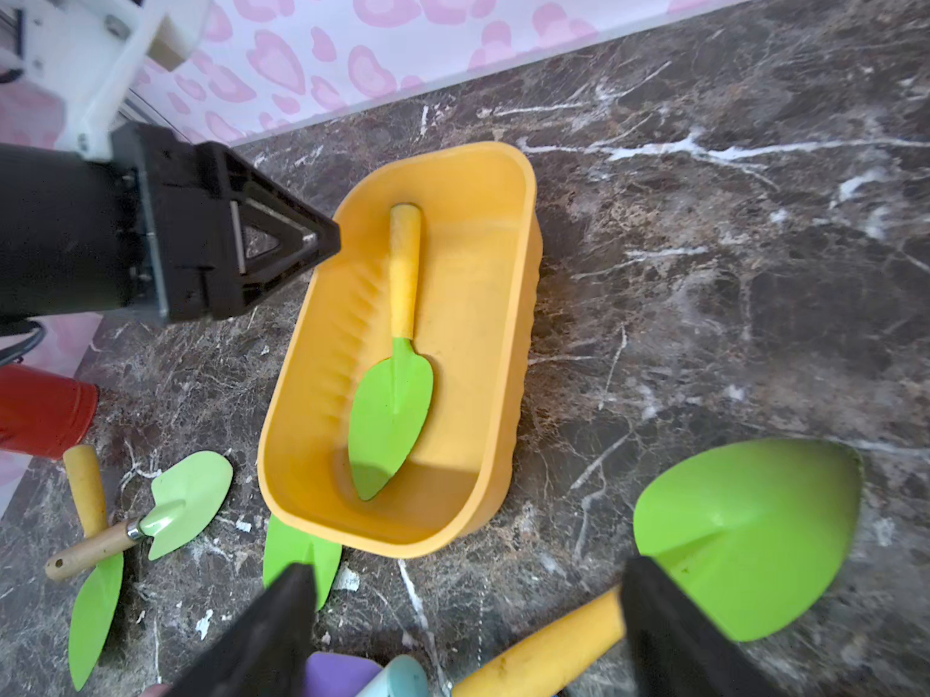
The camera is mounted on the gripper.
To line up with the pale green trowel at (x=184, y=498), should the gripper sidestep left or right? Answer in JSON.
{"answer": "left"}

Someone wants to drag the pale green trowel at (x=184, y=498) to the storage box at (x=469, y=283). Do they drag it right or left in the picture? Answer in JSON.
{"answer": "right"}

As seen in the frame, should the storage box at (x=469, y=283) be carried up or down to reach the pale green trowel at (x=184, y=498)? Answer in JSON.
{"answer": "down"}

